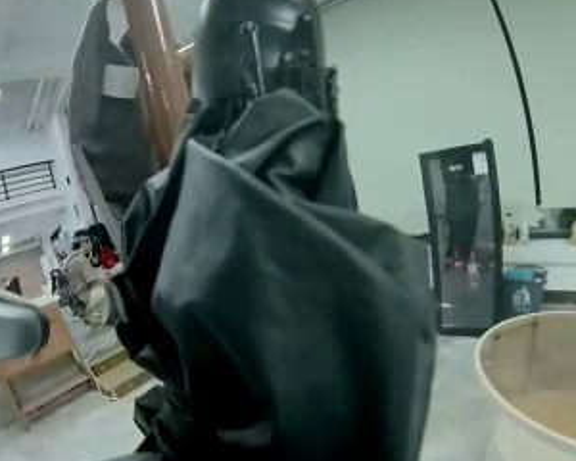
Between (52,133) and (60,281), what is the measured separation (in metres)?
5.630

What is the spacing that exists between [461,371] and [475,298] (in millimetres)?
449

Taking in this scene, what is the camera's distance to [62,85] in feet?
15.953

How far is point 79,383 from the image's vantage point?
160.9 cm

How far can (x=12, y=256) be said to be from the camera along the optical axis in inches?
203.37

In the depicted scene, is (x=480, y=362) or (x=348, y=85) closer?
(x=480, y=362)

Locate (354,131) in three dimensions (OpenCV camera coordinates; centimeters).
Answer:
(55.4, -83.8, 248.4)

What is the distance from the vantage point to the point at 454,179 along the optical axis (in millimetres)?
1451

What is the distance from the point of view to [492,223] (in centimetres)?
137.0

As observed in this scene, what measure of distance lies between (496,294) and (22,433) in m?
3.099

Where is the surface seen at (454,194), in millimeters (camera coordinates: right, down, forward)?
(856, -214, 1461)

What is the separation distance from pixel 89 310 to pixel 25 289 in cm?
481.5

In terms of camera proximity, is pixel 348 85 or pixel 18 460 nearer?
pixel 18 460

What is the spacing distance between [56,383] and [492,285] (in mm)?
2971

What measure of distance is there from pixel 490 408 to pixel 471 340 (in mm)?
561

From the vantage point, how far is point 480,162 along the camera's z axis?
1.361m

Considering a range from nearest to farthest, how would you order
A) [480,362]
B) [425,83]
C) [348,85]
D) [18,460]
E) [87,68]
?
[87,68] → [480,362] → [18,460] → [425,83] → [348,85]

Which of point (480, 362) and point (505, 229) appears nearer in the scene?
point (480, 362)

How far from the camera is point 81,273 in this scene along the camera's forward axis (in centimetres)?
241.1

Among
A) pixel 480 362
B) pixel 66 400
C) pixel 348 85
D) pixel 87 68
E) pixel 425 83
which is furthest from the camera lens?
pixel 348 85

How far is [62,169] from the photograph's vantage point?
5.867m

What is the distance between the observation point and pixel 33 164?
5678 mm

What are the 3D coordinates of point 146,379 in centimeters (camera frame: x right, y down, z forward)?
(-99.5, 101.2, 168.6)
